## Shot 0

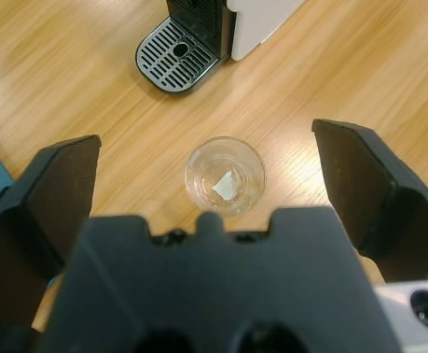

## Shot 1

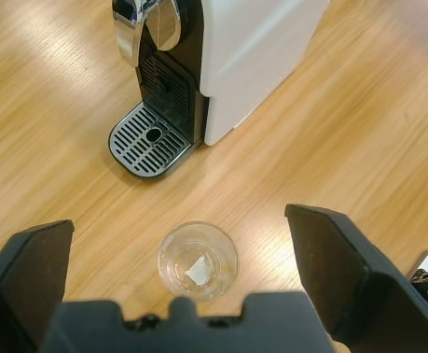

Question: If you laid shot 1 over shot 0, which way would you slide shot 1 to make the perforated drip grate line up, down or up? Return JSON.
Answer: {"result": "up"}

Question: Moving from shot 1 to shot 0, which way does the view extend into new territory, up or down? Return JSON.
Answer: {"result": "down"}

